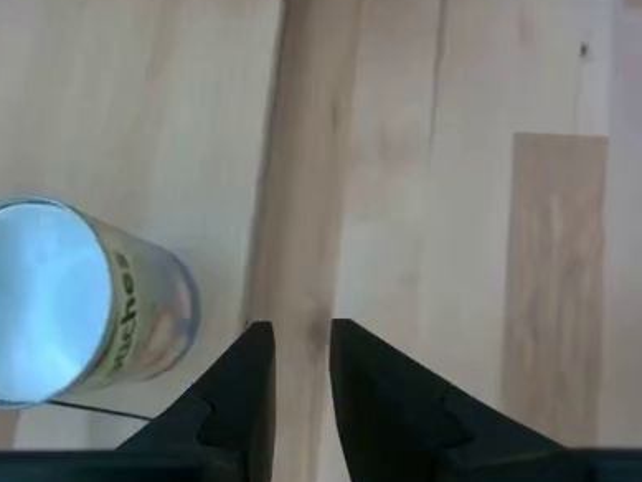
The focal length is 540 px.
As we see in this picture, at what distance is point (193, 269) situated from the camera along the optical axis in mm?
254

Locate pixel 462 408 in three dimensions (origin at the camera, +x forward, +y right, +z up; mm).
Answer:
(70, 18, -21)

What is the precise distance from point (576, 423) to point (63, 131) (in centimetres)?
30.1

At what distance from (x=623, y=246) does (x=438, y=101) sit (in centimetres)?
12.1

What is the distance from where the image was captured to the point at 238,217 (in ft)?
0.844

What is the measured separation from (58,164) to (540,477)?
0.280m

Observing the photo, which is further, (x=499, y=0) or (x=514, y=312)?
(x=499, y=0)

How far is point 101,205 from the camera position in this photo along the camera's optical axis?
263mm

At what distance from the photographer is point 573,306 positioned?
11.33 inches

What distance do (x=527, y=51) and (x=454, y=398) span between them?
287mm

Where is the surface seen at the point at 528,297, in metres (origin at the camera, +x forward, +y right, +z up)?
(0.289, 0.105, -0.030)

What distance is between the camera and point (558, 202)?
0.298 metres

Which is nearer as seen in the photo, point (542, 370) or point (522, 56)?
point (542, 370)

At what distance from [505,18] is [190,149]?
0.634ft

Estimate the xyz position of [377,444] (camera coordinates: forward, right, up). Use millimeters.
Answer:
(78, 8, -29)

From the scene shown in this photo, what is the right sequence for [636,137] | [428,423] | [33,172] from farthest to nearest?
1. [636,137]
2. [33,172]
3. [428,423]

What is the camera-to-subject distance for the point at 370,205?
0.302 m

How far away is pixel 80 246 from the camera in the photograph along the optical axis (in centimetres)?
15.9

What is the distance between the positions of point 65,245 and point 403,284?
183 mm

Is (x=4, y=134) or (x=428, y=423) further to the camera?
(x=4, y=134)

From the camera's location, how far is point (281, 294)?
0.296 metres

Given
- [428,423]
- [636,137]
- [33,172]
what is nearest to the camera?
[428,423]

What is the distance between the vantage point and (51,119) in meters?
0.273
